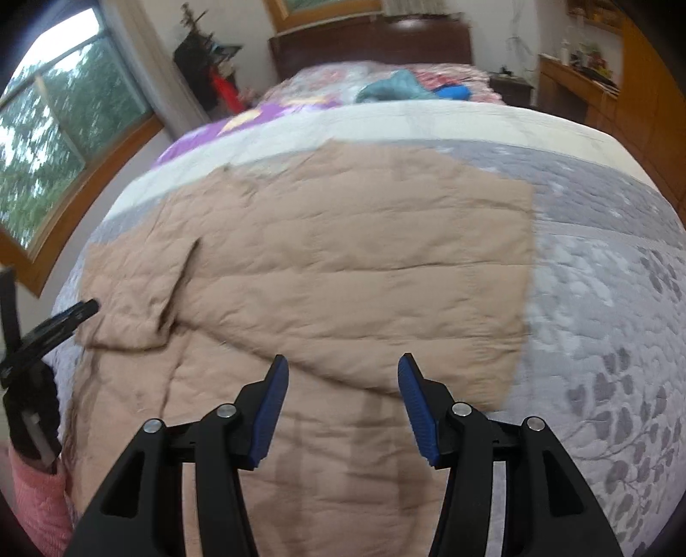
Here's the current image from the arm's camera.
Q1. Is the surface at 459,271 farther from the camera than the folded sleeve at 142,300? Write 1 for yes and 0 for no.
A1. 0

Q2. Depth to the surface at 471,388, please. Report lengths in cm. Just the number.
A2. 12.7

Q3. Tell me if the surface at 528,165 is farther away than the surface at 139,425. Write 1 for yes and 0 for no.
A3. 1

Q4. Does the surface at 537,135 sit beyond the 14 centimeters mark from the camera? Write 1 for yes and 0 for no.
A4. 1

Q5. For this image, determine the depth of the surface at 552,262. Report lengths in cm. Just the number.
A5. 17.2

